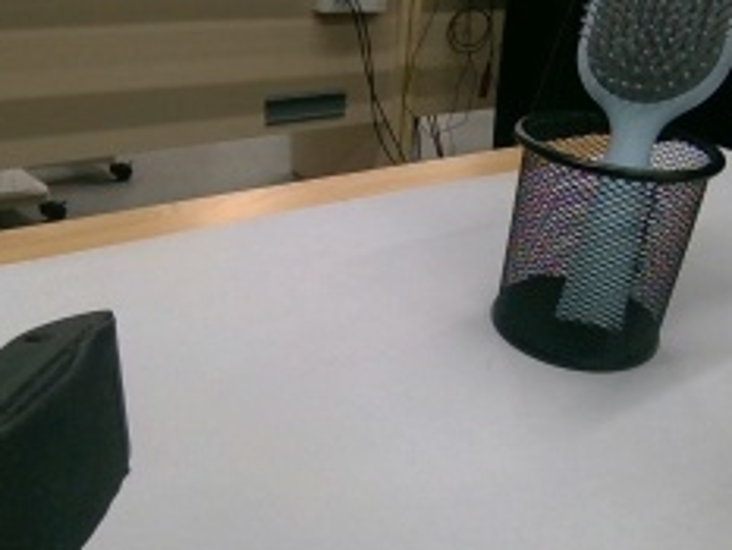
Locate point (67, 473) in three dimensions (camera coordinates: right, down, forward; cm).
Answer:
(-3.4, 2.2, 7.7)

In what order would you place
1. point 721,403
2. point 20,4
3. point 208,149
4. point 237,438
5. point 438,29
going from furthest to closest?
point 208,149
point 438,29
point 20,4
point 721,403
point 237,438

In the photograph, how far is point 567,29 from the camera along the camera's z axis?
136.0 centimetres

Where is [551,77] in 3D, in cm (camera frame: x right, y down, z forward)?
(38.3, -40.8, 141.9)

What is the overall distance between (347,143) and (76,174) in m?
0.893

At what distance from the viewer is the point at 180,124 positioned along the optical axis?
1.473m

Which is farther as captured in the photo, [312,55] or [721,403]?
[312,55]

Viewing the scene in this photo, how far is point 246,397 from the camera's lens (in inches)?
11.14

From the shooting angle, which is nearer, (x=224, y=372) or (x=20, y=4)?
(x=224, y=372)

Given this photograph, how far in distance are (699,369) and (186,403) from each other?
23.4cm

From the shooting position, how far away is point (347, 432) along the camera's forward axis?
26.8 centimetres

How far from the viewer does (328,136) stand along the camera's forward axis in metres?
1.979

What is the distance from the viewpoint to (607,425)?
0.278 meters

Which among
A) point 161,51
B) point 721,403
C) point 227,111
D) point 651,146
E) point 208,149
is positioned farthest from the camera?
point 208,149

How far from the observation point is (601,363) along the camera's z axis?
31.1 centimetres

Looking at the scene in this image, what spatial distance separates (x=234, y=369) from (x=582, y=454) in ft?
0.492

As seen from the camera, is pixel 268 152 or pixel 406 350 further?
pixel 268 152

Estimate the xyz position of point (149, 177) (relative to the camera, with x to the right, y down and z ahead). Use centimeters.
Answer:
(-67.7, -30.3, 214.4)

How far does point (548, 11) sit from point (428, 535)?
1366 mm

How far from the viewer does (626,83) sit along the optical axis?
0.315 meters

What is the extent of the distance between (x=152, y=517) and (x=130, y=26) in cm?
129.0

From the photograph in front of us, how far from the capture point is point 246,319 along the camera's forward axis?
13.31 inches

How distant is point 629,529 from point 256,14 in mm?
1394
